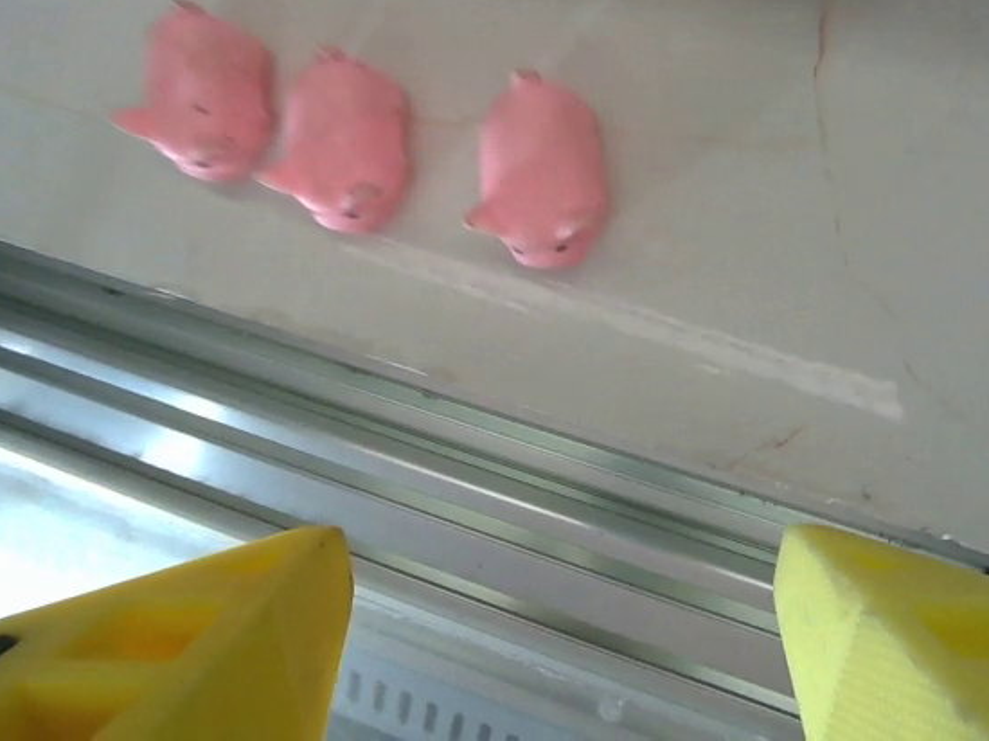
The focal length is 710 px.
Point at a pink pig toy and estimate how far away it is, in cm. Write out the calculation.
Pixel: (207, 112)
Opposite edges: (171, 157), (241, 31)
Span in pixels = √((241 − 171)² + (157 − 31)²) = 144 px
True span ≈ 3.9 cm
Depth = focal length × true span ÷ span in pixels = 710 × 3.9 ÷ 144 = 19.2 cm
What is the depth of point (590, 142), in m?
0.171
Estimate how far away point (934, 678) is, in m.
0.058
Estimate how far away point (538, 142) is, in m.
0.169
